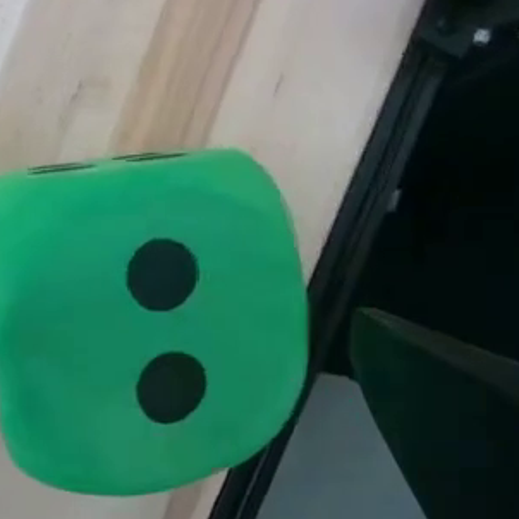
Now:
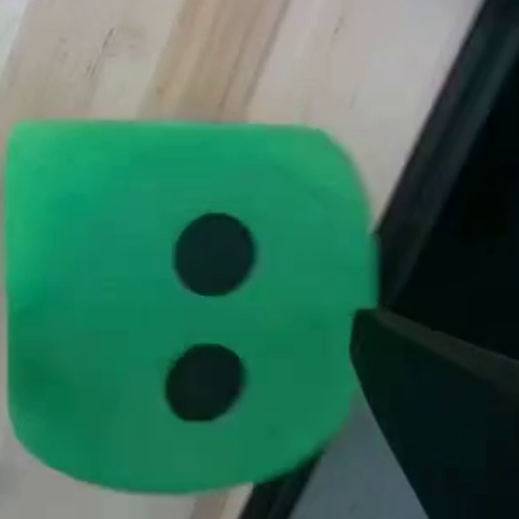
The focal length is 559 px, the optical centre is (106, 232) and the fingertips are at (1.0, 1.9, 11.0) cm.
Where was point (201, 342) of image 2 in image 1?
[167, 351]
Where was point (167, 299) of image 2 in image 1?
[127, 315]
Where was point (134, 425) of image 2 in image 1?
[112, 428]
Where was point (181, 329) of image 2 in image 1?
[141, 340]
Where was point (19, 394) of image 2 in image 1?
[7, 407]
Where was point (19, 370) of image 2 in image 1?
[6, 384]
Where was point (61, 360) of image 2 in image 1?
[46, 374]
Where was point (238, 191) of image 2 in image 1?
[179, 219]
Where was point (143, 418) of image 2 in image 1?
[120, 423]
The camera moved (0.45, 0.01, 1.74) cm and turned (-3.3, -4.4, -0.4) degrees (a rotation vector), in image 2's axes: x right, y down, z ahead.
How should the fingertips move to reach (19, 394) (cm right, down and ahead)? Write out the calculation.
In image 1: (7, 407)
Lens distortion: small
With the camera's turn undone = (7, 407) rotated by (3.3, 4.4, 0.4) degrees = (51, 370)
Parallax in x = 51 - 19 = 32 px
Pixels from centre = 51 - 106 = -55 px
Depth = (focal length * move right - pixels from centre * move ahead) / parallax = (559 * 0.45 - (-55) * 1.74) / 32 = (251.55 - (-95.7)) / 32 = 347.25 / 32 = 10.9 cm
Right of the camera = (x - centre x) * depth / focal length = (19 - 106) * 10.9 / 559 = -1.7 cm
Down from the camera = (y - centre y) * depth / focal length = (394 - 232) * 10.9 / 559 = 3.2 cm
Offset = (right, down, depth) - fingertips = (-1.7, 3.2, 10.9) - (1.0, 1.9, 11.0) = (-2.7, 1.3, -0.1) cm
Would the fingertips close on that exact spot? maybe
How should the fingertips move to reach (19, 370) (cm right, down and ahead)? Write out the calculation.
In image 1: (6, 384)
Lens distortion: small
With the camera's turn undone = (6, 384) rotated by (3.3, 4.4, 0.4) degrees = (50, 348)
Parallax in x = 50 - 19 = 31 px
Pixels from centre = 50 - 106 = -56 px
Depth = (focal length * move right - pixels from centre * move ahead) / parallax = (559 * 0.45 - (-56) * 1.74) / 31 = (251.55 - (-97.44)) / 31 = 348.99 / 31 = 11.3 cm
Right of the camera = (x - centre x) * depth / focal length = (19 - 106) * 11.3 / 559 = -1.8 cm
Down from the camera = (y - centre y) * depth / focal length = (370 - 232) * 11.3 / 559 = 2.8 cm
Offset = (right, down, depth) - fingertips = (-1.8, 2.8, 11.3) - (1.0, 1.9, 11.0) = (-2.8, 0.9, 0.3) cm
Would the fingertips close on that exact spot? maybe
